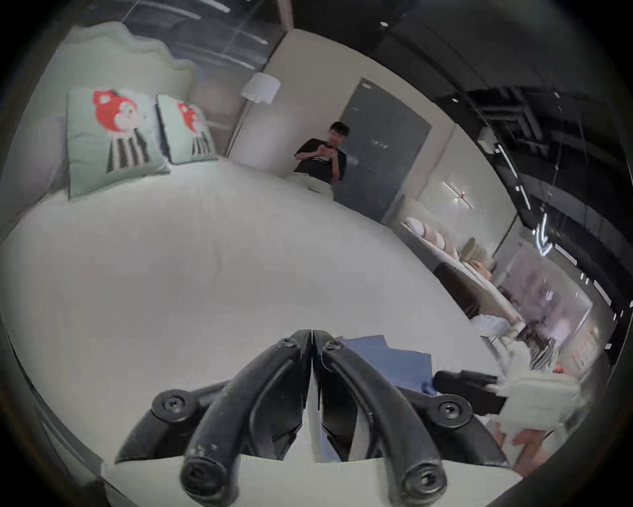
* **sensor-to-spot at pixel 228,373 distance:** 0.17 m
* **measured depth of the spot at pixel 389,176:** 2.82 m
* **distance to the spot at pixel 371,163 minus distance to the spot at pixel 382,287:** 2.19 m
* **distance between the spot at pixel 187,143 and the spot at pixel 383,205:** 3.02 m
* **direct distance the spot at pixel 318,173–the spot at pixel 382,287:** 1.48 m
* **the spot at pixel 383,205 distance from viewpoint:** 3.08 m
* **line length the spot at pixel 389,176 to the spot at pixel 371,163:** 0.39 m
